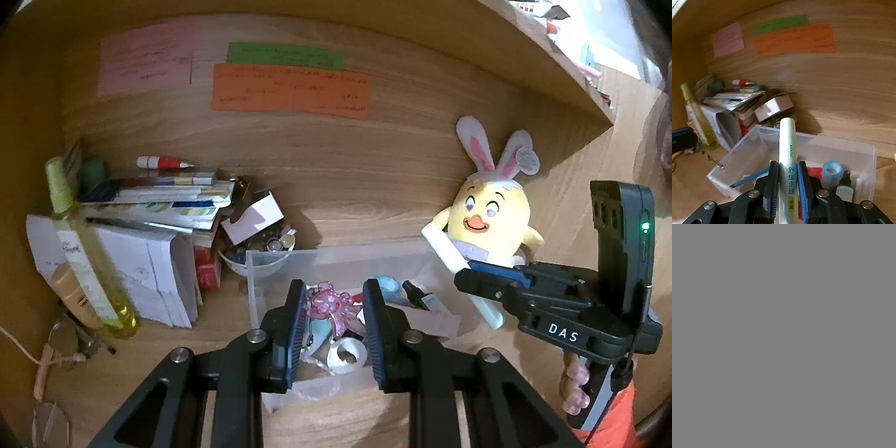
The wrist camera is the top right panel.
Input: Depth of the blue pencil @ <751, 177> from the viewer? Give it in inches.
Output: Depth: 10.4 in.
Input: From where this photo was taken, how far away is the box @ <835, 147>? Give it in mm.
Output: Estimated at 251 mm.
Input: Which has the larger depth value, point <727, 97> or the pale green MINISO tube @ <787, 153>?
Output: Point <727, 97> is further away.
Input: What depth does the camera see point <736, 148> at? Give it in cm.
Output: That's 27.2 cm.
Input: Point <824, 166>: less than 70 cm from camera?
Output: yes
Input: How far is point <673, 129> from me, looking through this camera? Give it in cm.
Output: Its depth is about 39.7 cm.
